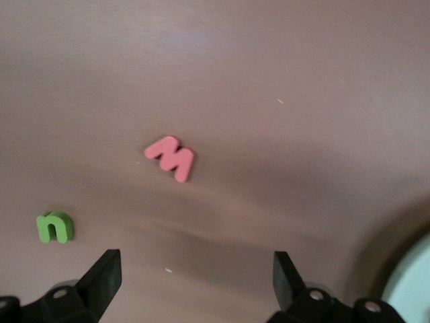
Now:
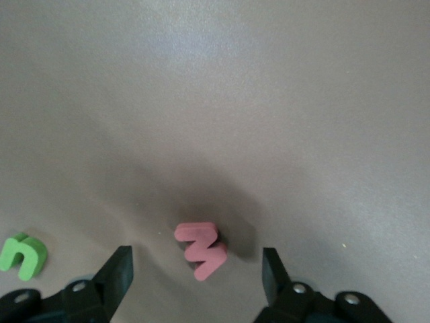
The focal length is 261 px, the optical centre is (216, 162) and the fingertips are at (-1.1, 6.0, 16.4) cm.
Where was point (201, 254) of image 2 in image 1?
[172, 161]
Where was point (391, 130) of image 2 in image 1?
out of view
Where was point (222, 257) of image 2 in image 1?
[190, 155]
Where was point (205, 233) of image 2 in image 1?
[167, 143]
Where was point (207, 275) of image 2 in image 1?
[186, 175]
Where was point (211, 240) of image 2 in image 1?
[174, 147]
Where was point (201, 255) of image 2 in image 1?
[172, 161]
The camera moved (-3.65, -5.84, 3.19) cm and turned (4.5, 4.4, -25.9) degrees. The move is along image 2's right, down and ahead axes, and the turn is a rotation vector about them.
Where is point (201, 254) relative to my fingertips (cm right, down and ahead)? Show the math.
In image 1: (172, 161)
Lens distortion: small
Corrected for the turn = (172, 161) rotated by (-4.5, -4.4, 25.9) degrees = (152, 157)
Shift in y = 157 − 254 = -97 px
Pixels from centre = 157 − 162 = -5 px
Depth = (focal length × move down − pixels from centre × move ahead) ÷ shift = (261 × (-5.84) − (-5) × 3.19) ÷ (-97) = (-1524.24 − (-15.95)) ÷ (-97) = -1508.29 ÷ (-97) = 15.5 cm
Right of the camera = (x − centre x) × depth ÷ focal length = (201 − 216) × 15.5 ÷ 261 = -0.9 cm
Down from the camera = (y − centre y) × depth ÷ focal length = (254 − 162) × 15.5 ÷ 261 = 5.5 cm
Offset = (right, down, depth) − fingertips = (-0.9, 5.5, 15.5) − (-1.1, 6.0, 16.4) = (0.2, -0.5, -0.9) cm
If I closed now, would that point be between the fingertips? yes
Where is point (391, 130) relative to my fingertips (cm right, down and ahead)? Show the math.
In image 1: out of view, so can't triangulate
Depth by eye ≈ 14.8 cm
Right of the camera = (x − centre x) × depth ÷ focal length = (391 − 216) × 14.8 ÷ 261 = 9.9 cm
Down from the camera = (y − centre y) × depth ÷ focal length = (130 − 162) × 14.8 ÷ 261 = -1.8 cm
Offset = (right, down, depth) − fingertips = (9.9, -1.8, 14.8) − (-1.1, 6.0, 16.4) = (11.0, -7.8, -1.6) cm
If I closed now, would that point be between the fingertips? no
